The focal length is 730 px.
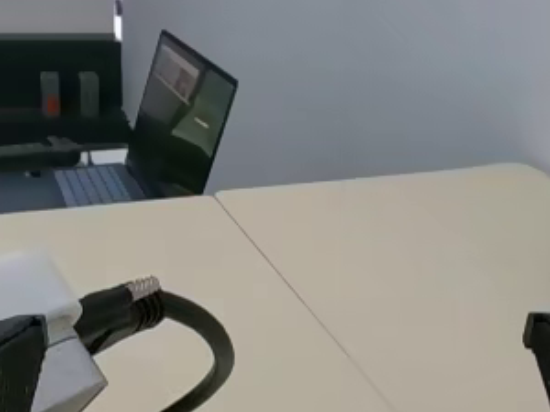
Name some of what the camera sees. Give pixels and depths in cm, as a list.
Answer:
- laptop [184,108]: 93.1 cm

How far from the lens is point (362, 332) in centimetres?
51.3

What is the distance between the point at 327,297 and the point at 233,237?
0.118 m

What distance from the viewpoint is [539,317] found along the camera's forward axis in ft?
0.344

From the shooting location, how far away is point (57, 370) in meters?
0.125

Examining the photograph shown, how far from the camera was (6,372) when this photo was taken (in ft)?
0.279

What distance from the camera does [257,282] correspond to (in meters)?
0.563

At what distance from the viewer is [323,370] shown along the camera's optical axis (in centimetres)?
46.5

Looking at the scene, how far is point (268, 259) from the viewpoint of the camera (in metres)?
0.603

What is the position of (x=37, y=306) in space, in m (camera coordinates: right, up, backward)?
(-0.041, -0.017, -0.121)

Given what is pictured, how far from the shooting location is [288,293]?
552mm

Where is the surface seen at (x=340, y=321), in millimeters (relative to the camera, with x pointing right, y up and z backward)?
(45, -83, -524)
